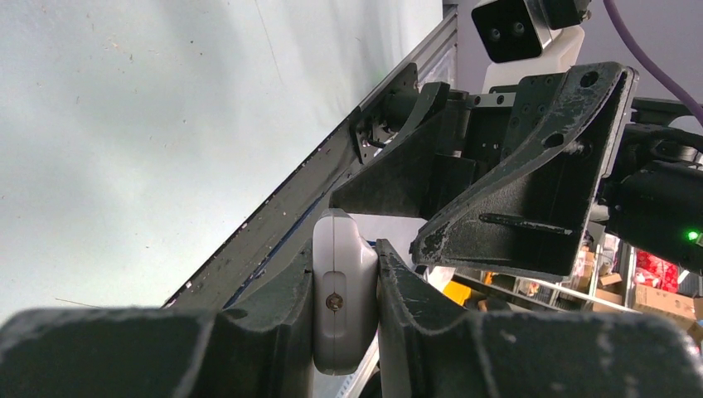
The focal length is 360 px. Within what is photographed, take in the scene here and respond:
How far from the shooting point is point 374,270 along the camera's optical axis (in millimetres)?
111

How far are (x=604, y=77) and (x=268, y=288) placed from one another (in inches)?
6.49

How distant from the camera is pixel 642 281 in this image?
3657 millimetres

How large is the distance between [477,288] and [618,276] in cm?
142.5

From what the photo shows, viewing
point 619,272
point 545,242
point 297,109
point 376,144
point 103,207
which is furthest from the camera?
point 619,272

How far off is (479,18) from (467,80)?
60.3cm

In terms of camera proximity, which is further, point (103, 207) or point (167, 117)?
point (167, 117)

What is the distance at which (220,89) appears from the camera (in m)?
0.305

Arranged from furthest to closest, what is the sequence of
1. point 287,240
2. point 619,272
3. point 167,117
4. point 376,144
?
point 619,272 → point 376,144 → point 287,240 → point 167,117

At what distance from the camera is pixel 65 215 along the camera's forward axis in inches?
9.12

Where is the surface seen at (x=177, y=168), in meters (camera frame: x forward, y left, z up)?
(0.290, 0.144, 0.025)

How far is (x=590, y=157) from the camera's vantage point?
16.2cm

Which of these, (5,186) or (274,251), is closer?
(5,186)

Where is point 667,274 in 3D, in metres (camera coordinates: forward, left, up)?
(3.647, -3.239, -0.778)

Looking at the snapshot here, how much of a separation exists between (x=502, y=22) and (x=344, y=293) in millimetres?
200

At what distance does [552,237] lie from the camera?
17.2 cm

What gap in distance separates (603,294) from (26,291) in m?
4.531

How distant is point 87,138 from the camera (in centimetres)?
23.1

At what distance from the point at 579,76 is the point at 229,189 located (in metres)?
0.289

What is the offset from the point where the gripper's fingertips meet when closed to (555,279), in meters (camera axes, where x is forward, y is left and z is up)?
(0.021, -0.098, -0.020)

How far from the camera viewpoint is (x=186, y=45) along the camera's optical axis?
27.1cm

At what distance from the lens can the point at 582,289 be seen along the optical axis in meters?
3.715

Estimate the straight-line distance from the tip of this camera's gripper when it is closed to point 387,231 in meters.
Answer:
0.536

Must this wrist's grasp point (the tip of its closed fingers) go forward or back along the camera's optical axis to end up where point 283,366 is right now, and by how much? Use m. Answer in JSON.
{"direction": "back", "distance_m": 0.088}

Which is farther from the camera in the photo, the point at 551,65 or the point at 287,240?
the point at 287,240

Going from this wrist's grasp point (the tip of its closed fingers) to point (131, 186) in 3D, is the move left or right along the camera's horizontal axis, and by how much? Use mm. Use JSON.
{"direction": "left", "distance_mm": 163}

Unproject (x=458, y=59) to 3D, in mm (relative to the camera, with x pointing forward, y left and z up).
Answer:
(766, -226, 303)
